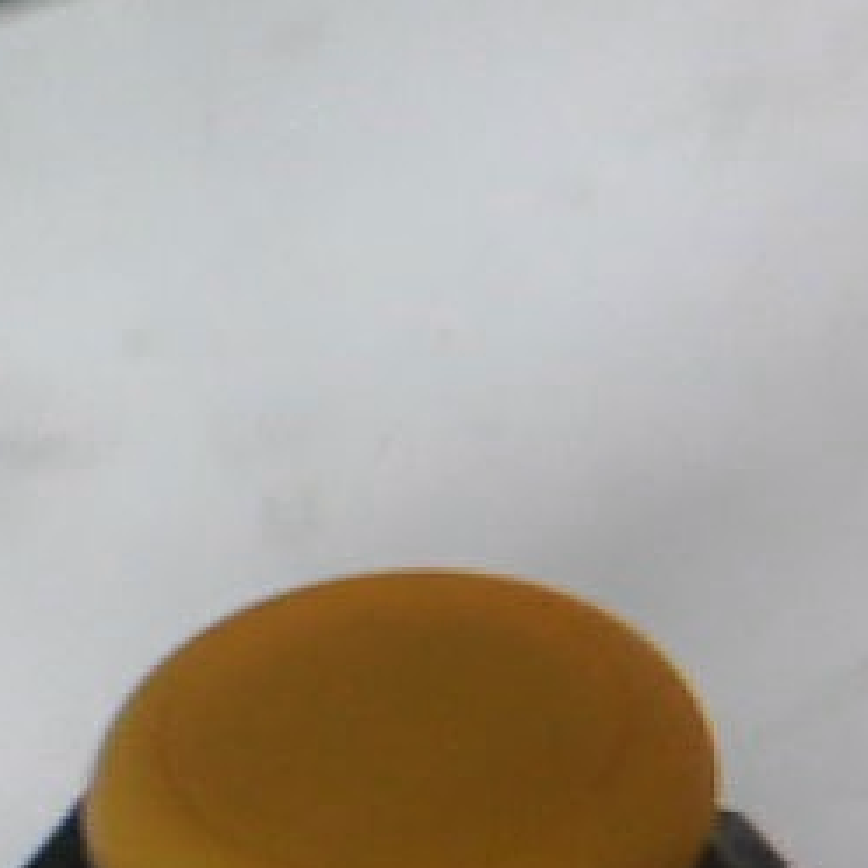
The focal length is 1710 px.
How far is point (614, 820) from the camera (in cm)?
10.2
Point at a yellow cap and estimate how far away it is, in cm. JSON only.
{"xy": [397, 799], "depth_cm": 10.2}
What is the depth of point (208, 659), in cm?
11.4
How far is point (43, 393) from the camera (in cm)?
25.3
